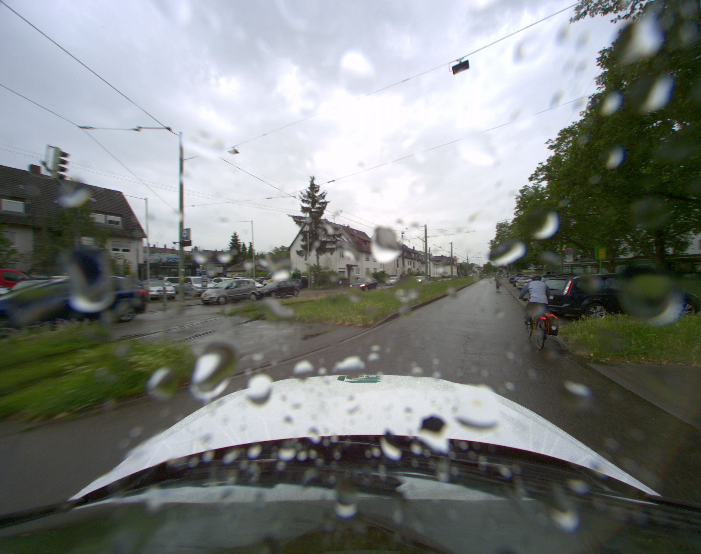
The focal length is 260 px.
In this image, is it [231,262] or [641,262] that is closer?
[641,262]

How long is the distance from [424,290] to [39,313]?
18718mm

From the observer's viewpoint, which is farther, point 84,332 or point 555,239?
point 555,239

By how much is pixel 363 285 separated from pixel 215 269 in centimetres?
2631

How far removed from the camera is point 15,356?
16.0ft

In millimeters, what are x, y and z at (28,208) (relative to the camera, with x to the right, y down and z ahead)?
(-32848, -6602, 26387)

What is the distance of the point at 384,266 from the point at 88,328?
64.2 m

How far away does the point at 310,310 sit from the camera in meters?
9.74

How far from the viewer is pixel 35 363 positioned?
4.54 metres

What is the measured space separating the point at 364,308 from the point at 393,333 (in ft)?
9.09

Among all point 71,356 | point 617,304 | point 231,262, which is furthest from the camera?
point 231,262

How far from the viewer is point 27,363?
4.51 m

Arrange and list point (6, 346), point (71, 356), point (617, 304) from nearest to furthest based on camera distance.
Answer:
point (71, 356)
point (6, 346)
point (617, 304)

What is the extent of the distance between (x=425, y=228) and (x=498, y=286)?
371 inches

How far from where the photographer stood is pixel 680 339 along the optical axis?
16.7ft

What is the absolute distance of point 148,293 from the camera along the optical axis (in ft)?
33.7

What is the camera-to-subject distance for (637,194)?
47.9 feet

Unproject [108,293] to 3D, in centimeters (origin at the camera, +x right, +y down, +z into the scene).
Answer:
(-865, 64, 919)

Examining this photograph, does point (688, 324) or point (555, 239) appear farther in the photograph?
point (555, 239)

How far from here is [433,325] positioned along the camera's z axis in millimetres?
7938

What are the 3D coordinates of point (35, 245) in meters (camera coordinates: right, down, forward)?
(-29.97, -2.77, 24.54)

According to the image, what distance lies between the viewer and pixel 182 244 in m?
18.4

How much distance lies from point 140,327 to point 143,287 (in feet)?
9.75
